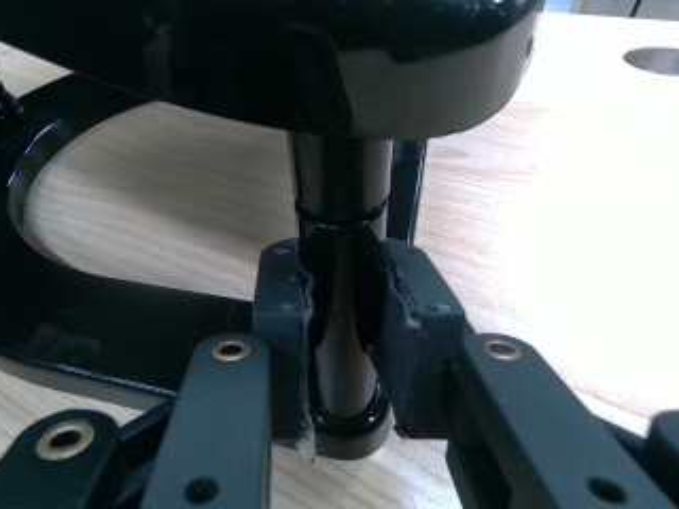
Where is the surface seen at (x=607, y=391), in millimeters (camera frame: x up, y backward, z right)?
(-40, -140, 78)

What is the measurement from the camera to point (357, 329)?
0.09m

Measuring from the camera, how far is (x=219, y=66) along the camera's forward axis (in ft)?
0.17

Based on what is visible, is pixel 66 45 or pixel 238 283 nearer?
pixel 66 45

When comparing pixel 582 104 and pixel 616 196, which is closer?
pixel 616 196

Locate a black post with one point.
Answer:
(338,287)

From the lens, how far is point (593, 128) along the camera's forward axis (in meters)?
0.25

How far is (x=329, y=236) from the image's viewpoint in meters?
0.08

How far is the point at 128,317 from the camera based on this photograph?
130 millimetres

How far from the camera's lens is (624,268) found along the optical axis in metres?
0.18

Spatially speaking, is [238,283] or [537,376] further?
[238,283]

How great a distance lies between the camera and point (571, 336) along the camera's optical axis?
0.506 feet

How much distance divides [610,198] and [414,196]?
0.09m

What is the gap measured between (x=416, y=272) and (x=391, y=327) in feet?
0.04

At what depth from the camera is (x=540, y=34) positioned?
0.36 m

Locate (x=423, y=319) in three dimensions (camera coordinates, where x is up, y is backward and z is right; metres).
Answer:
(-0.010, -0.074, 0.013)

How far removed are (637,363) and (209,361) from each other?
0.14 meters
